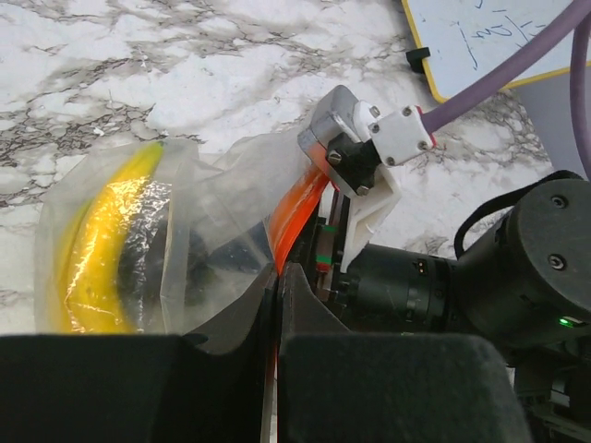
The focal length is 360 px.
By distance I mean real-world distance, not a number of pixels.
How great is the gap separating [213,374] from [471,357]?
1.14 inches

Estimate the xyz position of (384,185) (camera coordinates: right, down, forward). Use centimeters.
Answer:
(3.7, -1.8, 15.7)

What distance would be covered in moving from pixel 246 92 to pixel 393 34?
0.894ft

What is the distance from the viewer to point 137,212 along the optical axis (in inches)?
11.95

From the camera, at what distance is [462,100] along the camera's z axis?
0.133 m

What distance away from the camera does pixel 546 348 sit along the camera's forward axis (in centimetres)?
18.0

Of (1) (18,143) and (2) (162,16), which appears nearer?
(1) (18,143)

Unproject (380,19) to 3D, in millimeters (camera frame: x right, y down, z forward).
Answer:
(119, -300, 521)

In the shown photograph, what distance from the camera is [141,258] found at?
0.975ft

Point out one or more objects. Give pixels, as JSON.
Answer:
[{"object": "yellow toy banana", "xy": [98, 245]}, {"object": "zip-top bag", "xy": [231, 185]}, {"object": "orange-red zip strip", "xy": [294, 208]}]

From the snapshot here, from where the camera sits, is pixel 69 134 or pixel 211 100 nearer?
pixel 69 134

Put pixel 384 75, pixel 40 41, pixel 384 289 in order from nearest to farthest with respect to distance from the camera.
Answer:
pixel 384 289 < pixel 40 41 < pixel 384 75

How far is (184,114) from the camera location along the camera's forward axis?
0.352 m

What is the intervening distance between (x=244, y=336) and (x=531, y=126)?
68.9cm

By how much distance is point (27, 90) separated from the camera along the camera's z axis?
30.1cm

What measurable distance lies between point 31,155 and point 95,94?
78 mm

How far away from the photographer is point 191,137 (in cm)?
34.9

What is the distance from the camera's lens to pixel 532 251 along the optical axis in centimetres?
12.9
